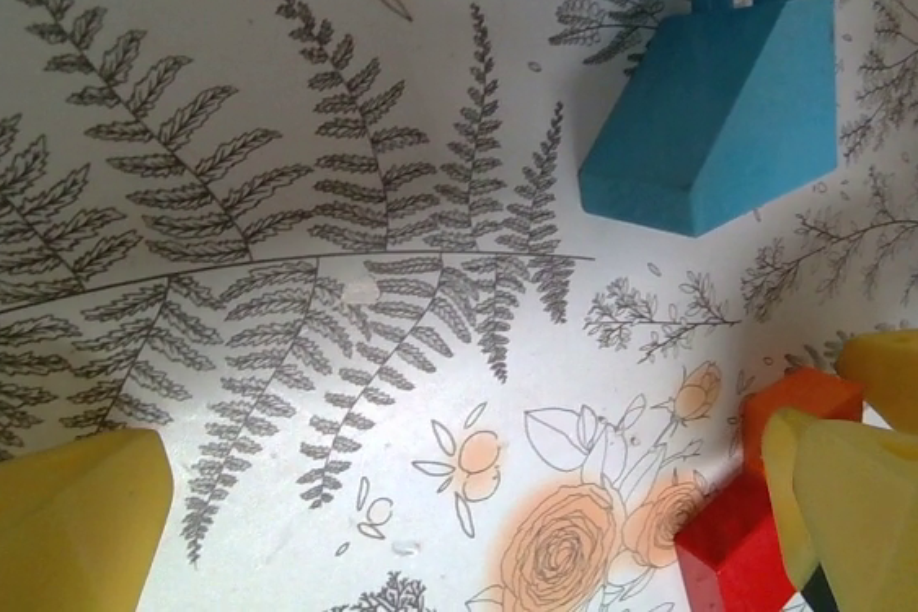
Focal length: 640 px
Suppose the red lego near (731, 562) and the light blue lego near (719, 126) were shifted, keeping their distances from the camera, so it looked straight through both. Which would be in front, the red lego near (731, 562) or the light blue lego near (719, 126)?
the light blue lego
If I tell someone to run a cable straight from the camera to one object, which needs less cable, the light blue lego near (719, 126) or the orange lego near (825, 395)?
the light blue lego
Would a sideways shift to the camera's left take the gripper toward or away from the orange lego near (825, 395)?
away from
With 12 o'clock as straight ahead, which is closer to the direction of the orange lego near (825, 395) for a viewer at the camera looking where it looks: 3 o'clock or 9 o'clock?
3 o'clock
